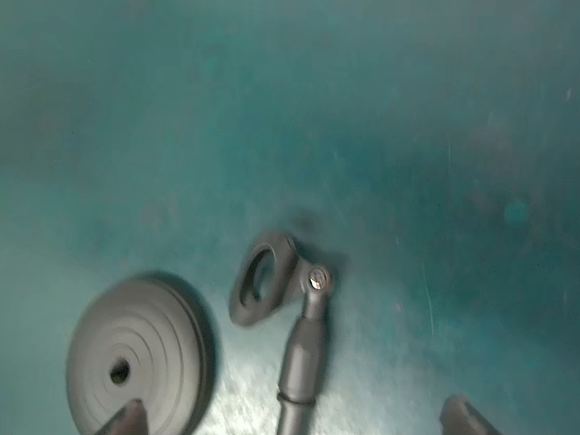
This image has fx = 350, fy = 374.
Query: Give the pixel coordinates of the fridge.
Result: The camera can't see the fridge from here.
Query: distance from camera to the spot at pixel (122, 377)?
Result: 24.0 cm
Query: Do you have the rod in sight? (Y/N)
Result: Y
Query: How far back from the lens is the spot at pixel (554, 320)?
Result: 19.0 cm
